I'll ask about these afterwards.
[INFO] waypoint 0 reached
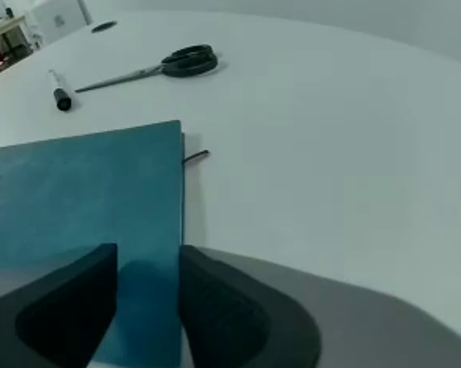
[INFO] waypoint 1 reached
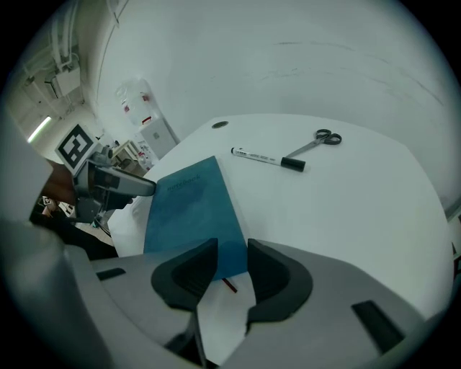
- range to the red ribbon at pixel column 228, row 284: 9.2 cm
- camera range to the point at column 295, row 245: 10.3 cm
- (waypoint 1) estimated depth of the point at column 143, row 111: 76.5 cm
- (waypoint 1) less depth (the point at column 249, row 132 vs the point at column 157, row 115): the point at column 249, row 132
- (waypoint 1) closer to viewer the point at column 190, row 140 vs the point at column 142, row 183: the point at column 142, row 183
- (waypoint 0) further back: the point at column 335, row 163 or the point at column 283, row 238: the point at column 335, row 163
